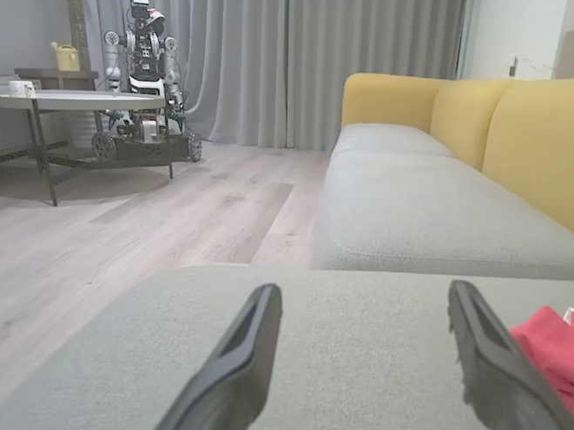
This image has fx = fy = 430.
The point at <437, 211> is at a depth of 88.4 cm.
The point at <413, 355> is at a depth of 36.7 cm.
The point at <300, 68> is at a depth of 397.2 cm.
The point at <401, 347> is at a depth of 38.2 cm.
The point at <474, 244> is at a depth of 75.1 cm.
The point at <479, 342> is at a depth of 7.7 cm.
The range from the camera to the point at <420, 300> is 47.6 cm.
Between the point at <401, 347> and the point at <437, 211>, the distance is 56.3 cm.
